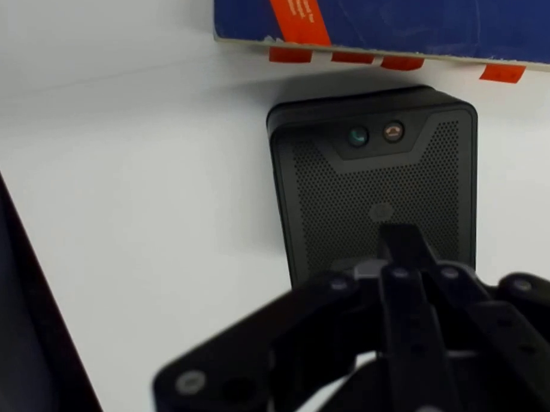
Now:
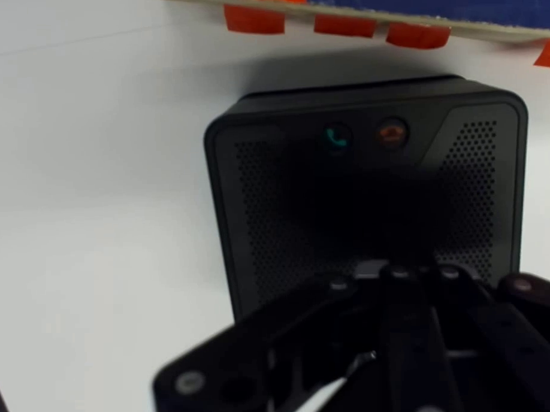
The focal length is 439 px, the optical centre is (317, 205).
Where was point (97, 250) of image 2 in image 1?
[161, 226]
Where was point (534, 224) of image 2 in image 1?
[484, 189]
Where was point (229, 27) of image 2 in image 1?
[271, 59]
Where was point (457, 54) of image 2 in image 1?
[427, 71]
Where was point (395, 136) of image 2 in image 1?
[395, 133]
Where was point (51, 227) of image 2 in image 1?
[126, 210]
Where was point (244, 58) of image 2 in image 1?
[276, 77]
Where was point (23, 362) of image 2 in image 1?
[99, 320]
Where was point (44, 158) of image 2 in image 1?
[121, 157]
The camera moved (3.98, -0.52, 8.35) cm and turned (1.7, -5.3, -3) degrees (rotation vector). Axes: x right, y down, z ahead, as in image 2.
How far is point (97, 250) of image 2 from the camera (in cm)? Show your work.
In image 1: (161, 226)
Lens distortion: small
With the camera's turn undone = (161, 226) rotated by (-1.7, 5.3, 3) degrees = (204, 231)
Disparity in x = 204 − 97 = 107 px
Pixels from centre = 204 − 317 = -113 px
Depth = (focal length × move right − pixels from centre × move ahead) / disparity = (439 × 3.98 − (-113) × 8.35) / 107 = (1747.22 − (-943.55)) / 107 = 2690.77 / 107 = 25.1 cm
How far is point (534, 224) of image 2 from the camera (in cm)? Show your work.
In image 1: (484, 189)
Lens distortion: small
With the camera's turn undone = (484, 189) rotated by (-1.7, 5.3, 3) degrees = (533, 212)
Disparity in y = 212 − 224 = -12 px
Pixels from centre = 212 − 205 = 7 px
Depth = (focal length × move down − pixels from centre × move ahead) / disparity = (439 × (-0.52) − 7 × 8.35) / (-12) = (-228.28 − 58.45) / (-12) = -286.73 / (-12) = 23.9 cm
